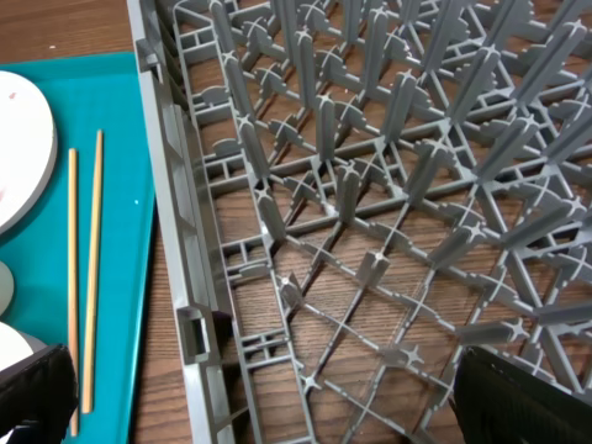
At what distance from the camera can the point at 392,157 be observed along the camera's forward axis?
12.73 inches

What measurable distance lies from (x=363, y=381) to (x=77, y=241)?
0.258 metres

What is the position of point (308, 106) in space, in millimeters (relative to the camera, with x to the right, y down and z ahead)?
(10, -98, 341)

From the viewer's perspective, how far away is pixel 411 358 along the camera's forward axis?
0.910 ft

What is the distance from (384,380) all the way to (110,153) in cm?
29.9

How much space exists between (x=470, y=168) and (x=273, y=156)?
153 millimetres

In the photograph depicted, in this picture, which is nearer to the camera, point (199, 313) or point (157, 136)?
point (199, 313)

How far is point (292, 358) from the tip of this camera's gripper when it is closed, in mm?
196

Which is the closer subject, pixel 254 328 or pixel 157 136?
pixel 157 136

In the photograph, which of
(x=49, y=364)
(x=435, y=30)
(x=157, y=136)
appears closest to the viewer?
(x=49, y=364)

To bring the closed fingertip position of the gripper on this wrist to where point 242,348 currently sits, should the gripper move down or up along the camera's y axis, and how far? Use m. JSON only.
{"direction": "down", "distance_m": 0.055}

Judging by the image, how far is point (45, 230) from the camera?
33.8cm

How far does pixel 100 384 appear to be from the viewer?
0.963 feet

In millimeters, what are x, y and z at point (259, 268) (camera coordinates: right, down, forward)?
(-28, 35, 301)

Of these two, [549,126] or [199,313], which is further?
[549,126]

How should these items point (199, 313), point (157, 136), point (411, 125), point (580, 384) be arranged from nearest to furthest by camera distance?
point (199, 313)
point (157, 136)
point (580, 384)
point (411, 125)

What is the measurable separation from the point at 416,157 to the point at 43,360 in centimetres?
29.8

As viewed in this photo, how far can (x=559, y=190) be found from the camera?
0.996 ft

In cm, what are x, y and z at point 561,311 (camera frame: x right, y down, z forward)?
(15.8, 5.3, 25.1)

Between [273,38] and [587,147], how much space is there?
27.1 cm

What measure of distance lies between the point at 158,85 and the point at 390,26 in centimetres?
21.8

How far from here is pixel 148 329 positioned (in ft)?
1.009

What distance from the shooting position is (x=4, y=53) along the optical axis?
1.341ft

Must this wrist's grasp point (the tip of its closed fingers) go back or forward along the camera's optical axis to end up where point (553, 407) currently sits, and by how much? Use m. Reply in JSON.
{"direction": "back", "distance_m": 0.026}

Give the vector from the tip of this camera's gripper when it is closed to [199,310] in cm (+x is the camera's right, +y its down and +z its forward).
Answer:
(-4.6, 1.5, 12.4)

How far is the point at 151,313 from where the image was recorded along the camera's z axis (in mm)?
311

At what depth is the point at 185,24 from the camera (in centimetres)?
38.6
